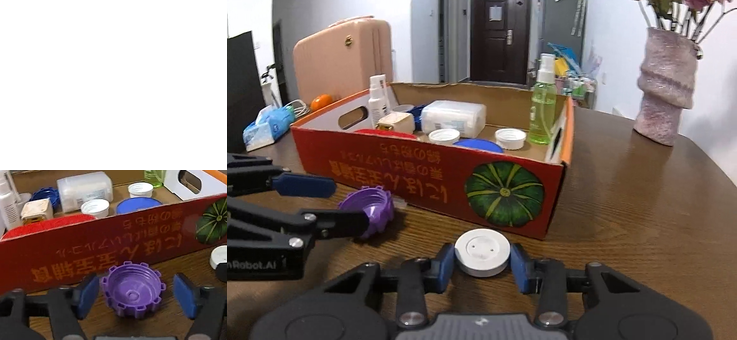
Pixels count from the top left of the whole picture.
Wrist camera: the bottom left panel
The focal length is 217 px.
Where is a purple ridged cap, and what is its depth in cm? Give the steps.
Pixel: (132, 289)
Endpoints: (105, 300), (161, 279)
Span in pixels = √((161 - 105)² + (300 - 279)²) = 60 px
True span ≈ 4.9 cm
Depth = focal length · true span / span in pixels = 217 · 4.9 / 60 = 17.7 cm
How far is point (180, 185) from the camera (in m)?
0.336
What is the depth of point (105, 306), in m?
0.177
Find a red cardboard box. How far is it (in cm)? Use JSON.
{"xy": [109, 254], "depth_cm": 19.2}
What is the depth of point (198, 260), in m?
0.222
